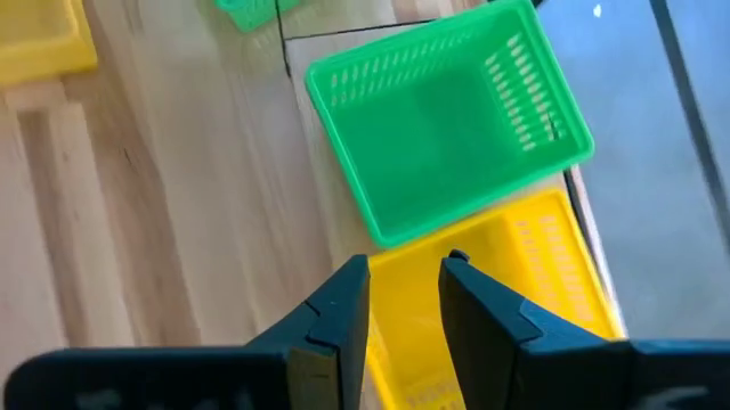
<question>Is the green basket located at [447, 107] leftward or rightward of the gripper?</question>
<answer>right</answer>
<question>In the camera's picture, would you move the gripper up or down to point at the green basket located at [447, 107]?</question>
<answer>up</answer>
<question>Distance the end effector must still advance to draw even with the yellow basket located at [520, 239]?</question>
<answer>roughly 16.2 cm</answer>
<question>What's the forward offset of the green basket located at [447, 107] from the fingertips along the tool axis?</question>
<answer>roughly 22.0 cm</answer>
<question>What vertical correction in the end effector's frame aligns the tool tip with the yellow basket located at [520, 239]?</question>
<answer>down by 6.8 cm</answer>
